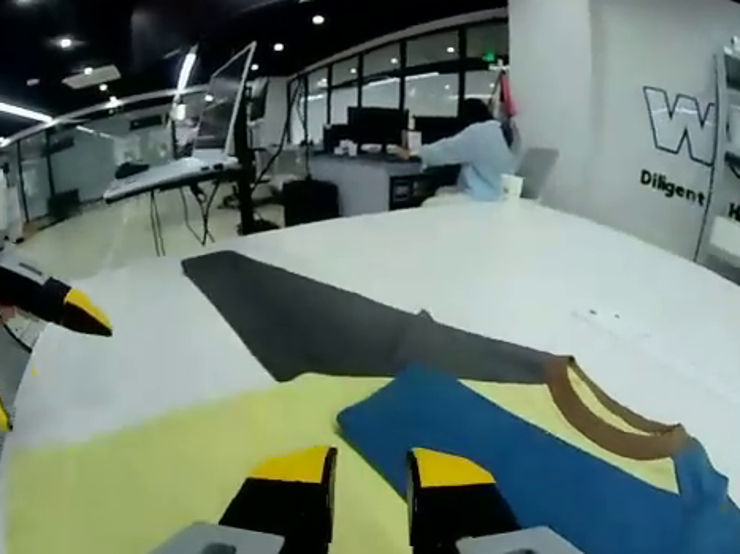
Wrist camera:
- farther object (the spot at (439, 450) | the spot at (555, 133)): the spot at (555, 133)
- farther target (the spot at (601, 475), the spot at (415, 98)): the spot at (415, 98)
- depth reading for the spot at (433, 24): 3.2 metres
